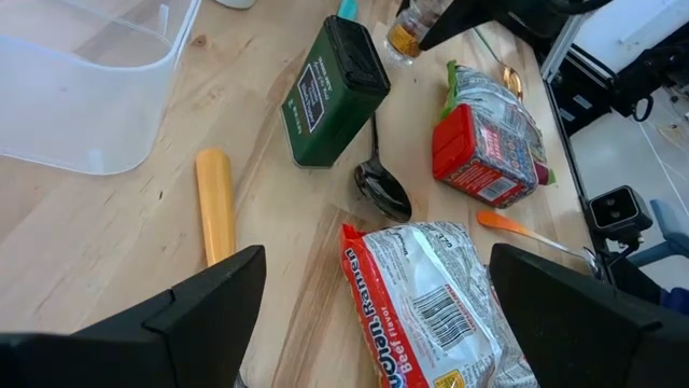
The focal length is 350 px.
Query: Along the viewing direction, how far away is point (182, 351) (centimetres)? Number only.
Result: 6
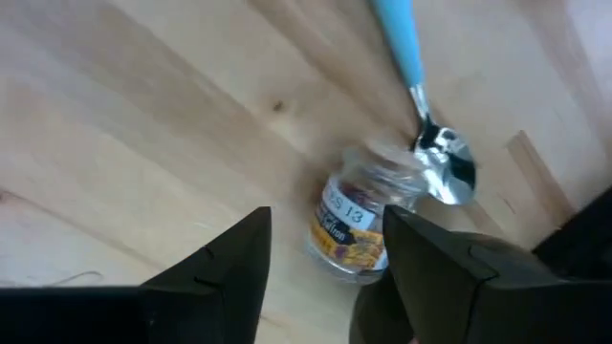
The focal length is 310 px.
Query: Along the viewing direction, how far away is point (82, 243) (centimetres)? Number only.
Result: 15
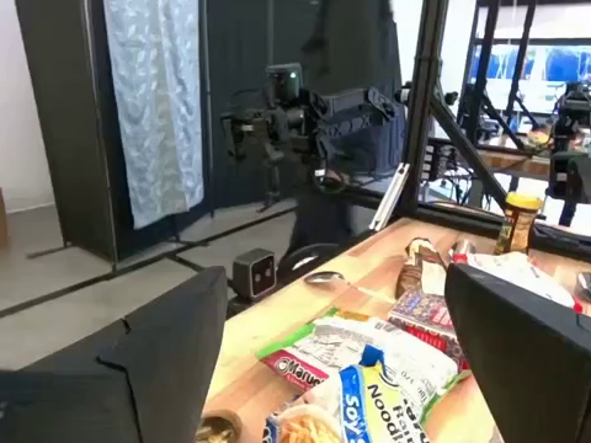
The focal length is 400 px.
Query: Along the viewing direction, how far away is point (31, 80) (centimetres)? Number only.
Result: 229
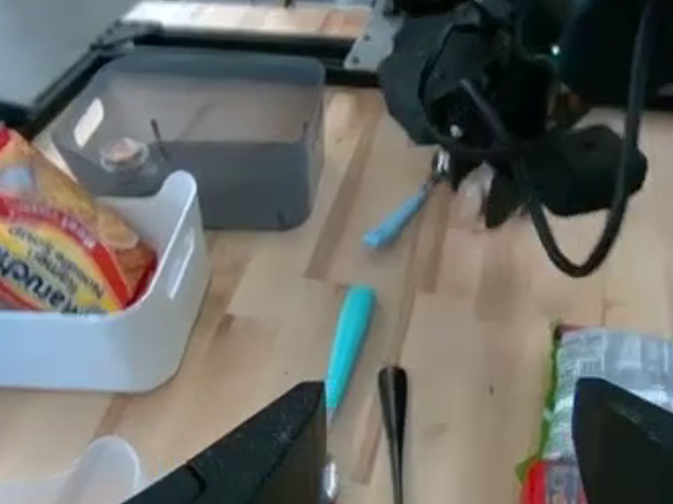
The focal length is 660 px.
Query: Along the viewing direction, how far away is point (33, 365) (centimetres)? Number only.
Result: 42
